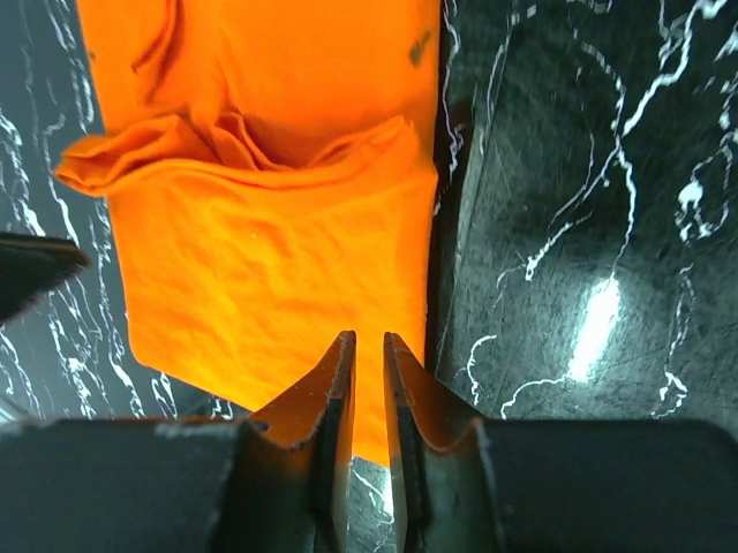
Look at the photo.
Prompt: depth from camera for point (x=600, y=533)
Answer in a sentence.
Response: Point (x=600, y=533) lies at roughly 2.9cm from the camera.

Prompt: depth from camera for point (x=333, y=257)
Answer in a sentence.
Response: Point (x=333, y=257) lies at roughly 20.8cm from the camera.

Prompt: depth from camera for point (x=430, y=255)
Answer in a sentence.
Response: Point (x=430, y=255) lies at roughly 19.6cm from the camera.

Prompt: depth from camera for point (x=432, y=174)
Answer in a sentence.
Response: Point (x=432, y=174) lies at roughly 17.3cm from the camera.

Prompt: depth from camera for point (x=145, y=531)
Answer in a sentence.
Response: Point (x=145, y=531) lies at roughly 3.0cm from the camera.

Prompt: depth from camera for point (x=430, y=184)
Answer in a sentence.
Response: Point (x=430, y=184) lies at roughly 17.4cm from the camera.

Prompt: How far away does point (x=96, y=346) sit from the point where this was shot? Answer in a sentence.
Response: The camera sees point (x=96, y=346) at a depth of 39.2cm.

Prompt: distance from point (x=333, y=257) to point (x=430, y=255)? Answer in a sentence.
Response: The 3D distance between point (x=333, y=257) and point (x=430, y=255) comes to 4.5cm.

